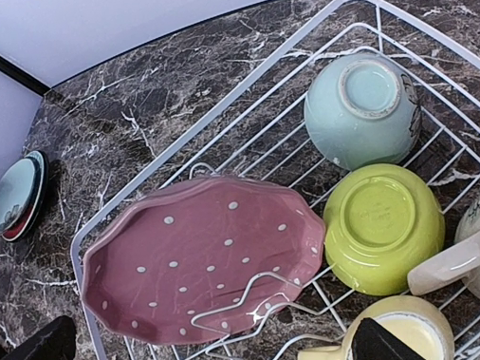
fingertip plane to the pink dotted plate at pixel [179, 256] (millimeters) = 124
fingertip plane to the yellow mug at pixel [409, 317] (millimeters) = 30
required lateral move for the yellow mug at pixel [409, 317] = right
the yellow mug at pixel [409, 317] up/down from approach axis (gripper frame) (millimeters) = down 38
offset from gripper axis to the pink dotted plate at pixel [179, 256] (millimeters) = left 26 and down 67
